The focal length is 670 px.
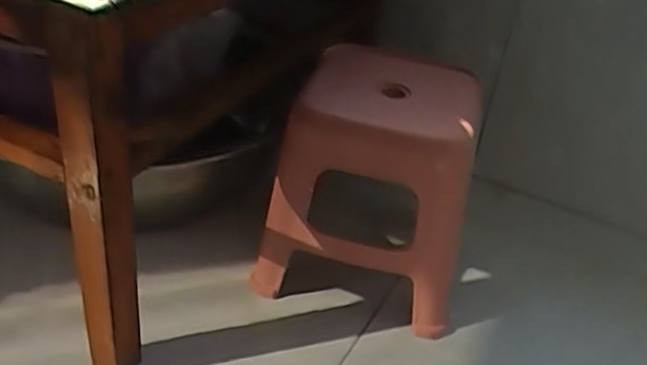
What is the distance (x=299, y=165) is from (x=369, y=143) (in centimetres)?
10.0

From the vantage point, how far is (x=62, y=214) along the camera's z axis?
1.011 meters

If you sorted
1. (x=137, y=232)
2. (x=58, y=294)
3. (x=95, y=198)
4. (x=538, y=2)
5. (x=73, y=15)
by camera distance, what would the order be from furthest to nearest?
(x=538, y=2) > (x=137, y=232) > (x=58, y=294) > (x=95, y=198) > (x=73, y=15)

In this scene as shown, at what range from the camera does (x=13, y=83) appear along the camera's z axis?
997 millimetres

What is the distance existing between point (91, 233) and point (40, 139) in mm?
116

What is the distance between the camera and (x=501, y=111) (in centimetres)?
133.2

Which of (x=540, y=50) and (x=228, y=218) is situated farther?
(x=540, y=50)

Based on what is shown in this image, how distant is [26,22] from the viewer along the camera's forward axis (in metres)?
0.607

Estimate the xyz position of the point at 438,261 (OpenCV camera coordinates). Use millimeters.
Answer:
(162, 110, 943)

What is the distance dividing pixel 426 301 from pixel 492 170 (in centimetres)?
55.4

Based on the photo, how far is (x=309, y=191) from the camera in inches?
35.70

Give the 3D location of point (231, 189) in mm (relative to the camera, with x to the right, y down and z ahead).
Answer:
(-138, 10, 1009)

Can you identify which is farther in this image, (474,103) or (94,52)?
(474,103)

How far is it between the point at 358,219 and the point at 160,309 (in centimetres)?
31.8

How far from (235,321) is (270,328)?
5.0cm

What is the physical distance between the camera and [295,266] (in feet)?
3.149

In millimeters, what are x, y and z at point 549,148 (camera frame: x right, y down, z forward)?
(476, -72, 1417)

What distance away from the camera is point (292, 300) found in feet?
3.244

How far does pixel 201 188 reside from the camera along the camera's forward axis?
0.991 meters

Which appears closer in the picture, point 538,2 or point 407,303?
point 407,303

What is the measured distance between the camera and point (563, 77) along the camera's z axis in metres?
1.395

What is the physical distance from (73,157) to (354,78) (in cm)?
40.4

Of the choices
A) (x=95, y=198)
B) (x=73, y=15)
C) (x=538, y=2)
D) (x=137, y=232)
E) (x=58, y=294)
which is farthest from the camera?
(x=538, y=2)
